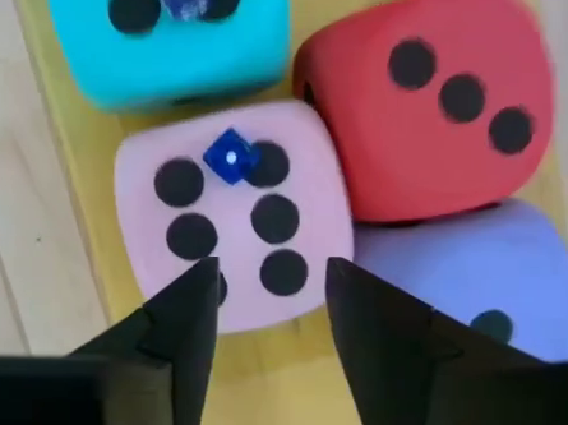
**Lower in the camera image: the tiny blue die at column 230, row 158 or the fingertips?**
the fingertips

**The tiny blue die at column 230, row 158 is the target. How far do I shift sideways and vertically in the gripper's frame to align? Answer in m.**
0.013 m to the left, 0.023 m up

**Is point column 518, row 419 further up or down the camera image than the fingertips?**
down

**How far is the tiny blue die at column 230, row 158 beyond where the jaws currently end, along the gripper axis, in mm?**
32 mm

